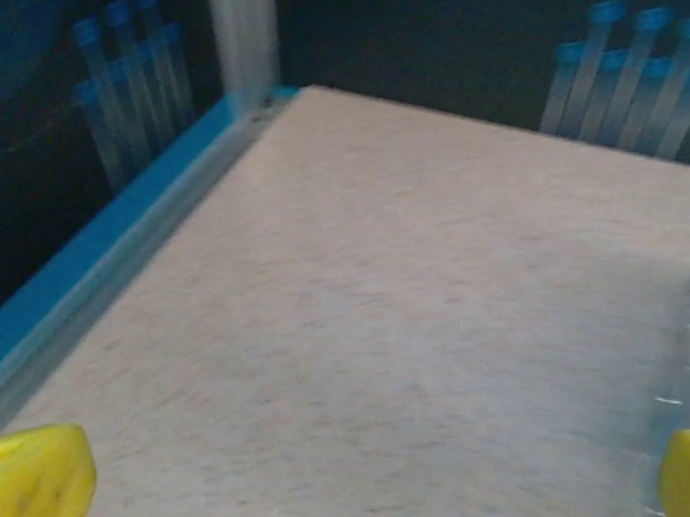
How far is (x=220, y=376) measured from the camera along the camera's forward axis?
0.360 meters

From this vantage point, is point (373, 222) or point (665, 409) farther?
point (373, 222)

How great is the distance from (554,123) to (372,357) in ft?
1.065

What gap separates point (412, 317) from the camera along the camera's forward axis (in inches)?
15.50

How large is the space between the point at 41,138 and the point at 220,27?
0.237 m

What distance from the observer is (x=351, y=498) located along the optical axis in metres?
0.306

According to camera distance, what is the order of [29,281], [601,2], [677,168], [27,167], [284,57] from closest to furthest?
[27,167] < [29,281] < [601,2] < [677,168] < [284,57]

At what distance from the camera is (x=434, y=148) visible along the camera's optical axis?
0.540 meters

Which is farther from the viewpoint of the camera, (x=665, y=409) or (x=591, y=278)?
(x=591, y=278)

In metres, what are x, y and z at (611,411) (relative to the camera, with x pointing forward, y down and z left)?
(0.342, 0.093, -0.163)

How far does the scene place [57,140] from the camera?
420 mm

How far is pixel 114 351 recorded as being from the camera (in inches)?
14.67

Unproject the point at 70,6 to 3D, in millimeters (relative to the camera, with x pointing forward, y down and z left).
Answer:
(398, -176, 191)

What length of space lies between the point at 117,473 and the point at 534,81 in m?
0.469

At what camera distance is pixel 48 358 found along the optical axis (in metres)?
0.371

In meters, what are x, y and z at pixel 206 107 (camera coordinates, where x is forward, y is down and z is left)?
(0.592, -0.157, 0.143)

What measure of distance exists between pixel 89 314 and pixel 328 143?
0.261 m

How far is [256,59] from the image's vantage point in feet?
1.998

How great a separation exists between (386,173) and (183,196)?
180 mm

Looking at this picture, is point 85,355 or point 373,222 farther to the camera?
point 373,222

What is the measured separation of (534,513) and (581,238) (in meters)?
0.232

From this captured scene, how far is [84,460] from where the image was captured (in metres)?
0.094

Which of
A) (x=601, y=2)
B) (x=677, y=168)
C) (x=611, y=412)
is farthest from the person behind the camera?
(x=677, y=168)
